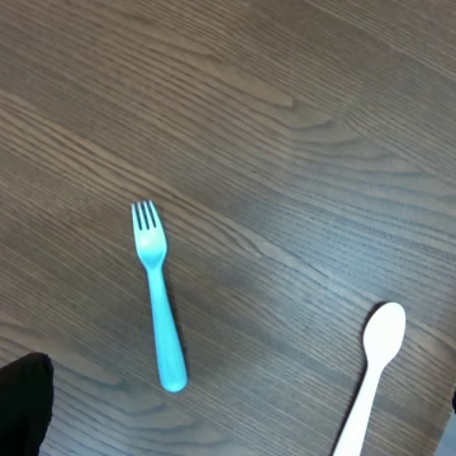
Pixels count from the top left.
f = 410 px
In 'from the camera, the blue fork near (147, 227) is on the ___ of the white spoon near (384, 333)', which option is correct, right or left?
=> left
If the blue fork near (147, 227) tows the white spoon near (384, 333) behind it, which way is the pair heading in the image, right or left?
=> left
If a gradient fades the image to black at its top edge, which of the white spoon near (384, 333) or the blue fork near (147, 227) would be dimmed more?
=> the blue fork
